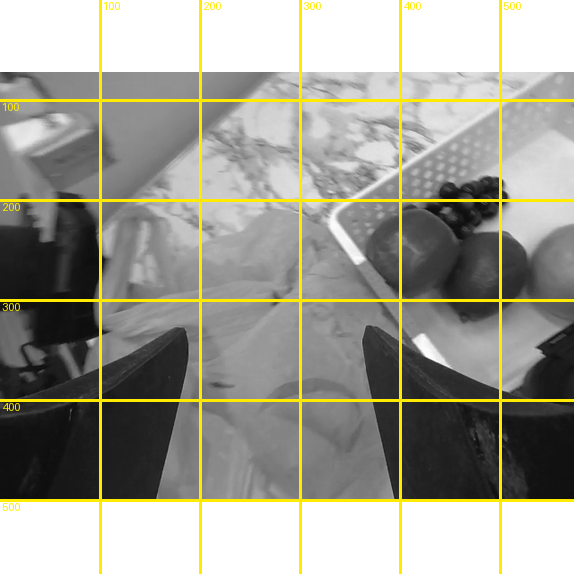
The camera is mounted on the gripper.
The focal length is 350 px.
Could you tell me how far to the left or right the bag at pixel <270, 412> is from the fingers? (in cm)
0.4 left
